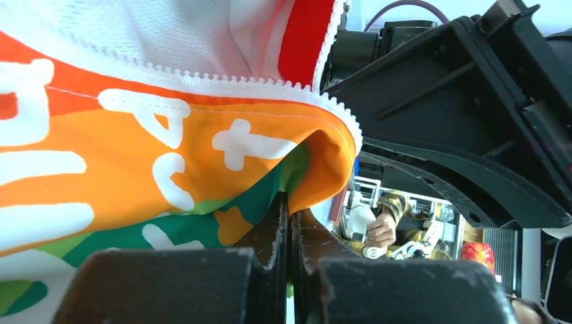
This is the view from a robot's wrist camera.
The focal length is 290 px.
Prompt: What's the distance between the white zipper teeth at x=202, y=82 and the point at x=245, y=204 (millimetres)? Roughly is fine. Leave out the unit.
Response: 59

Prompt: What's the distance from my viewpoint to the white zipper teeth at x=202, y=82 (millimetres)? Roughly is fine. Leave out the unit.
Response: 99

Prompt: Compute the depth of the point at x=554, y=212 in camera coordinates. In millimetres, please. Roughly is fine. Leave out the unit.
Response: 116

